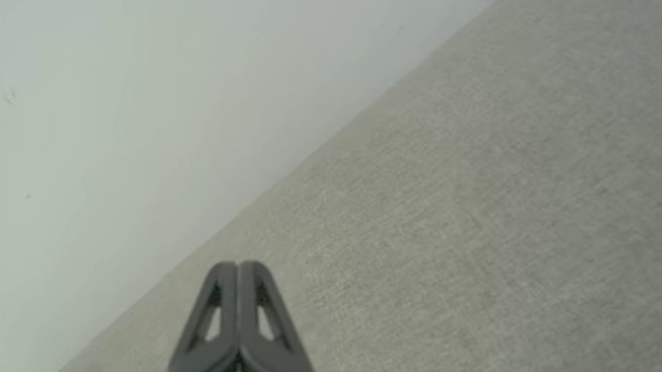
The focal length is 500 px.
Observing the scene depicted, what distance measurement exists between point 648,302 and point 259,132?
507 mm

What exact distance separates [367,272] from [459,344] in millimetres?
75

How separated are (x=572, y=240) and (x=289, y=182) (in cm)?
26.0

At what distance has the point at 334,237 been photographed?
324 millimetres

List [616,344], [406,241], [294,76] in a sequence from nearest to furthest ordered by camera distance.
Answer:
[616,344]
[406,241]
[294,76]

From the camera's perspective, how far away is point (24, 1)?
0.531 metres

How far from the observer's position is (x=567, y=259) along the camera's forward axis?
0.215m

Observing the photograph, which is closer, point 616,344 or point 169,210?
point 616,344

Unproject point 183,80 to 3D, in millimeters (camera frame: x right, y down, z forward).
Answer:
(-178, -128, 598)

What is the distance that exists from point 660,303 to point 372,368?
11.1 centimetres

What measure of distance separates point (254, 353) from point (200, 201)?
61.1 cm

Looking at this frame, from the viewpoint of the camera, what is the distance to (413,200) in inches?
11.79

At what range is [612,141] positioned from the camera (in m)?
0.244

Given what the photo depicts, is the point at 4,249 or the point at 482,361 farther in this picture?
the point at 4,249

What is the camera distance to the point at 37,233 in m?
0.651

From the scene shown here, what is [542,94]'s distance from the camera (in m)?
0.296

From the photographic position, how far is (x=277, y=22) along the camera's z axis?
1.933ft

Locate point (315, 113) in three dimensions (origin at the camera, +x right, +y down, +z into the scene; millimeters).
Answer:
(-22, -90, 642)

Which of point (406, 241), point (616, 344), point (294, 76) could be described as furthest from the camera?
point (294, 76)

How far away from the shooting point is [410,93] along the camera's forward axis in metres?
0.403

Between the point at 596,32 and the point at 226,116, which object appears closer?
the point at 596,32

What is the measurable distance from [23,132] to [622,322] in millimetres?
645

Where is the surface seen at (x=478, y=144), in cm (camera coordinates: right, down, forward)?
(7.9, -2.2, 30.1)
